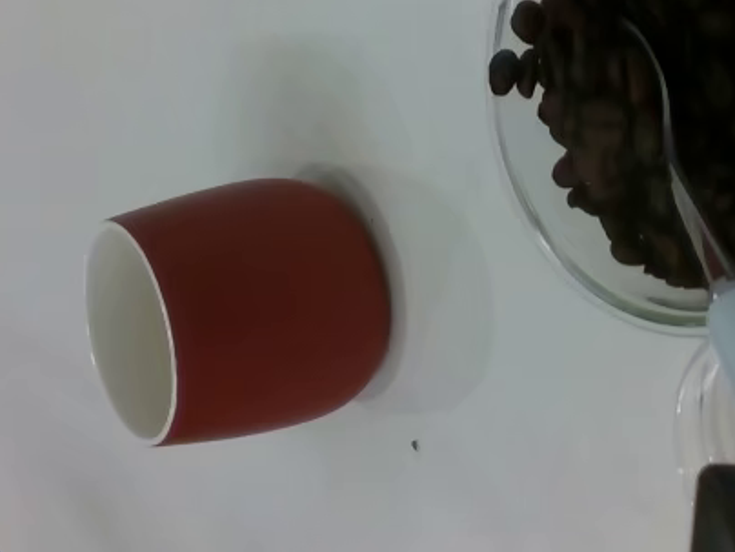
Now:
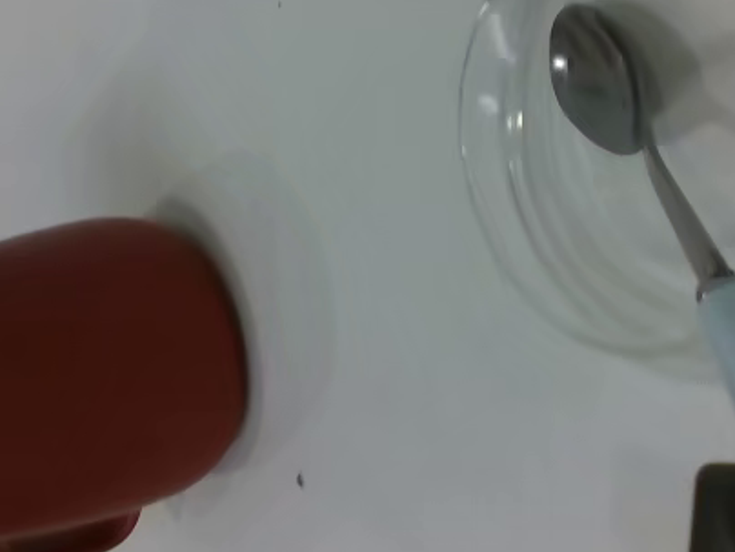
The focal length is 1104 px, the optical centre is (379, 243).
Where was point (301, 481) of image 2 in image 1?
[416, 447]
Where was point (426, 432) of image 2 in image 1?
[552, 477]
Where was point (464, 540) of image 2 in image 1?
out of view
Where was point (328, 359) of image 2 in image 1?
[475, 377]
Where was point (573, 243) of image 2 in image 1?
out of view
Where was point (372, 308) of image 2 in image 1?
[531, 370]
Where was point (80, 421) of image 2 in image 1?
[267, 382]
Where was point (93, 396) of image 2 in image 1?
[280, 363]
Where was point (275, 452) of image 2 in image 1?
[399, 407]
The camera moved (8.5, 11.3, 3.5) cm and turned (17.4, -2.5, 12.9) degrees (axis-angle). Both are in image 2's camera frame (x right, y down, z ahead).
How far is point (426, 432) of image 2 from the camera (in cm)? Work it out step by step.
Match in image 1: (552, 477)
Lens distortion: small
With the camera's turn undone = (552, 477) rotated by (-17.4, 2.5, -12.9) degrees = (720, 806)
Parallax in y = 806 - 432 = 374 px
Pixels from centre = 806 - 243 = 563 px
Depth = (focal length * move down - pixels from centre * move ahead) / parallax = (1104 * 11.3 - 563 * 3.5) / 374 = (12475.2 - 1970.5) / 374 = 10504.7 / 374 = 28.1 cm
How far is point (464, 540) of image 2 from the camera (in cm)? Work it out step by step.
Match in image 1: out of view, so can't triangulate
Depth by eye ~ 27.6 cm
